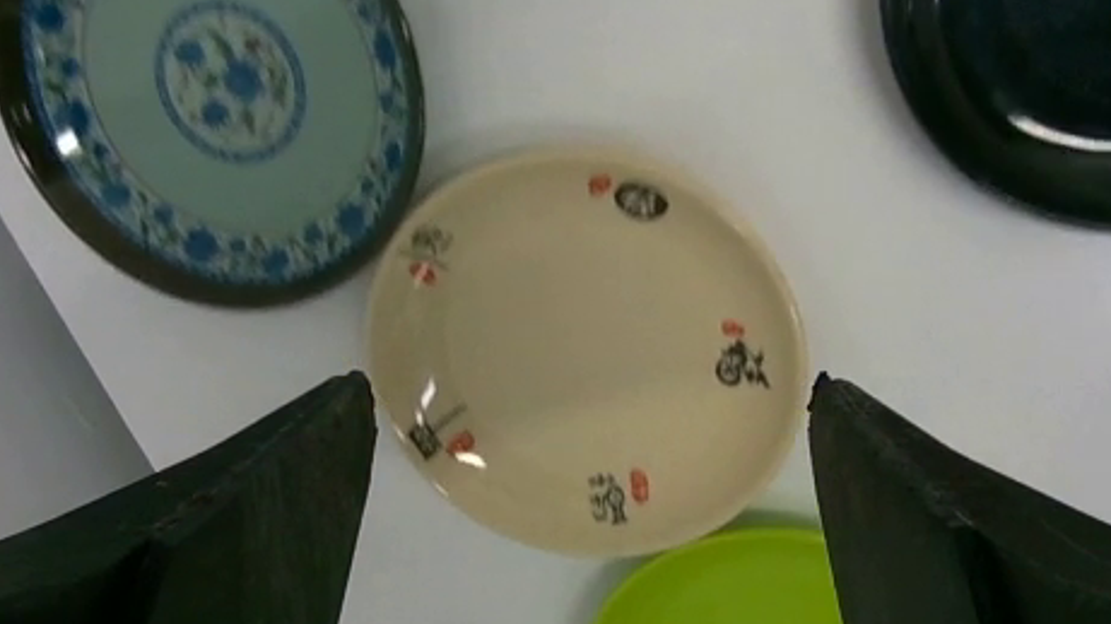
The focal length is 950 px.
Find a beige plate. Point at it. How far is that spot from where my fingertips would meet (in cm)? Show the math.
Where the fingertips would meet: pixel (587, 398), depth ≈ 14.9 cm
Beige plate: pixel (591, 374), depth ≈ 33.7 cm
Forward = object depth - fingertip depth = 33.7 - 14.9 = 18.8 cm
Right of the fingertips ≈ -0.7 cm
Down from the fingertips ≈ 1.5 cm
Distance = sqrt(forward^2 + right^2 + down^2) = sqrt(18.8^2 + (-0.7)^2 + 1.5^2) = 18.9 cm
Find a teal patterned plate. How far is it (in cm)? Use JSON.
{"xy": [206, 63], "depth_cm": 31.6}
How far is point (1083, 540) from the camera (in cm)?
8.1
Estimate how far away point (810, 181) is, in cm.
30.3
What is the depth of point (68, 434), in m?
0.425
